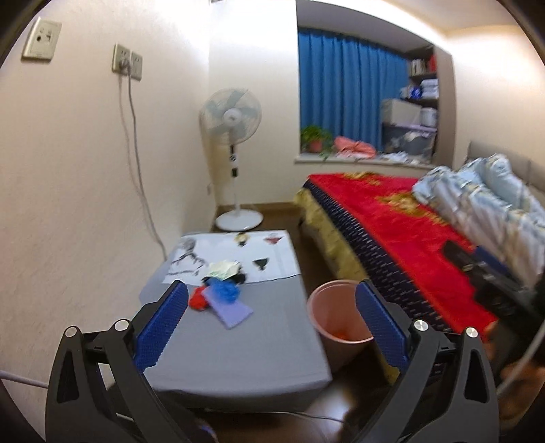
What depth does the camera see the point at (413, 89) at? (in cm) 195.6cm
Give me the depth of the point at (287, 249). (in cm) 81.0cm
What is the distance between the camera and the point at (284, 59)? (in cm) 143.1cm
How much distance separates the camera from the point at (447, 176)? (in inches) 30.6in
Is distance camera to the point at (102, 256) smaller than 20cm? no
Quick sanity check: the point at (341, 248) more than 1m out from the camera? no
